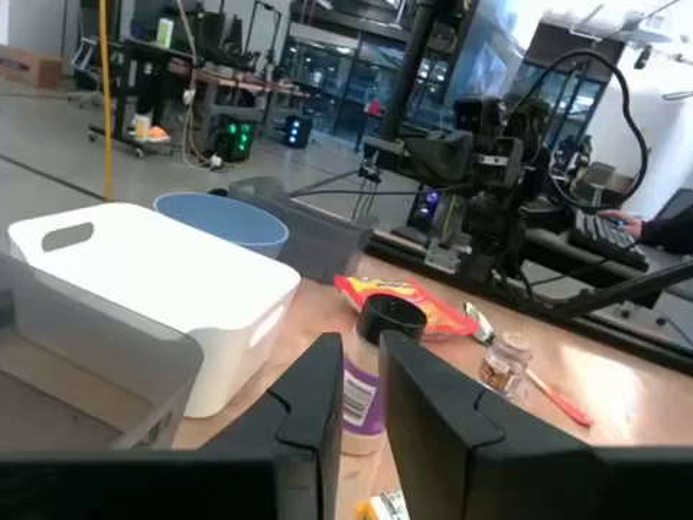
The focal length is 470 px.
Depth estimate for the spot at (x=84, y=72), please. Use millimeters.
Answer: Somewhere near 5323 millimeters.
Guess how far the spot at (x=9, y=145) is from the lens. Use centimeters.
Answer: It's 337.4 centimeters away.
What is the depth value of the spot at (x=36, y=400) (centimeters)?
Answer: About 28.4 centimeters from the camera.
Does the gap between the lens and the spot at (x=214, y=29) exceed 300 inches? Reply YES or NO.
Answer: NO
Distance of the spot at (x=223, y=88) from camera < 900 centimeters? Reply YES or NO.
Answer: YES
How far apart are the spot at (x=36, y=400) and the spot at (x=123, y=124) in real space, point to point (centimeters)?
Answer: About 469.9 centimeters apart.
